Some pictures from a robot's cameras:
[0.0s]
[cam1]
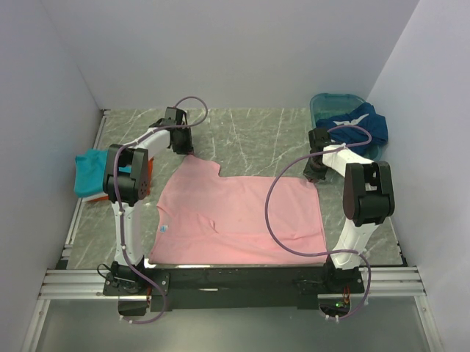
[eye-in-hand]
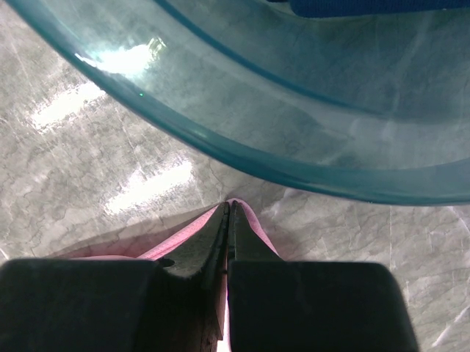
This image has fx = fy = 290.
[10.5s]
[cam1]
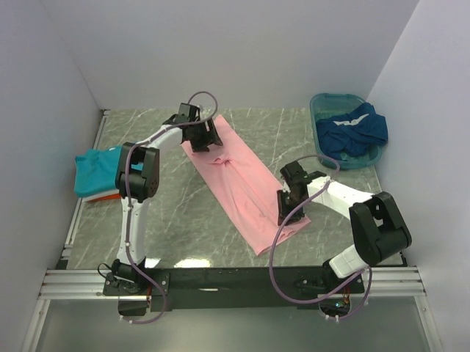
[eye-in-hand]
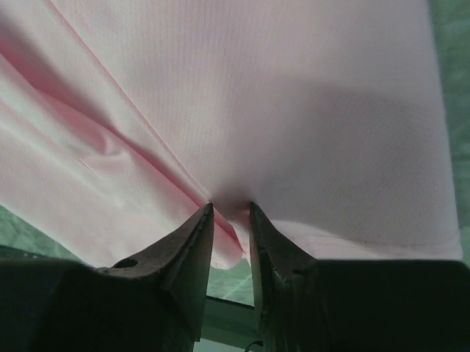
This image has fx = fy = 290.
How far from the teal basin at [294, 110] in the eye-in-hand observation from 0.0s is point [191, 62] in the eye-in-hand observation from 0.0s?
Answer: 4.8 cm
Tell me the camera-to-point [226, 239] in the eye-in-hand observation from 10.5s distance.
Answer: 16.8 cm
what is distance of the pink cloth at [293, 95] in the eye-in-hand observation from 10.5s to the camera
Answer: 10.4 cm
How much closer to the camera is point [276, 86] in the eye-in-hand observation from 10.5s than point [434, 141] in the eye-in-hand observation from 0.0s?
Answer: 3.1 cm
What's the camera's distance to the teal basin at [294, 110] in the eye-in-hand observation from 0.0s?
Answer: 12.8 cm
